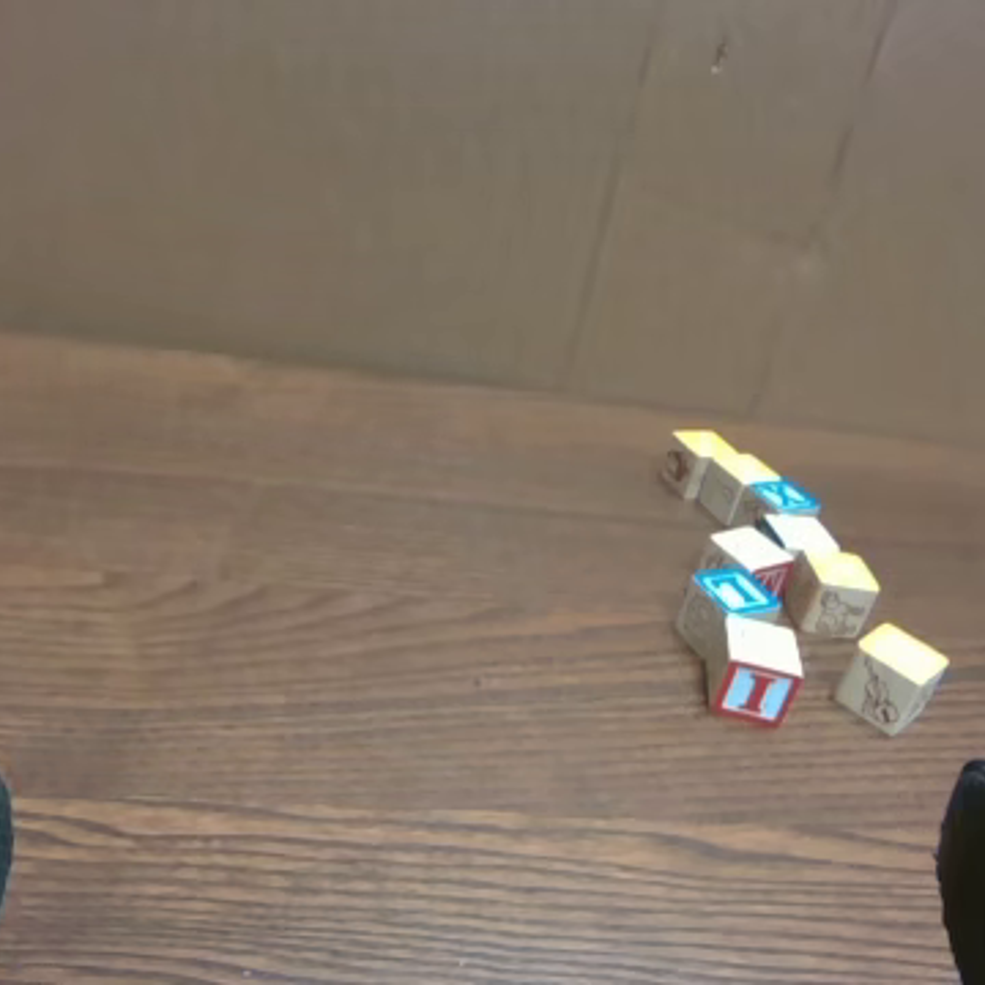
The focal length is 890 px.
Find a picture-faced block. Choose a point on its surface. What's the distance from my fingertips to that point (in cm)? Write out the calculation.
Where the fingertips would meet: pixel (453, 809), depth ~ 9.5 cm
Picture-faced block: pixel (833, 592), depth ~ 41.6 cm
Forward = object depth - fingertip depth = 41.6 - 9.5 = 32.1 cm
Right of the fingertips ~ 17.5 cm
Down from the fingertips ~ 1.2 cm
Distance = sqrt(forward**2 + right**2 + down**2) = sqrt(32.1**2 + 17.5**2 + 1.2**2) = 36.6 cm
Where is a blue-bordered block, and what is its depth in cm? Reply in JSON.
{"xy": [783, 496], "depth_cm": 48.4}
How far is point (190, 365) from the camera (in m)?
0.579
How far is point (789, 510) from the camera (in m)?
0.473
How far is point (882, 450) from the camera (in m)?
0.647
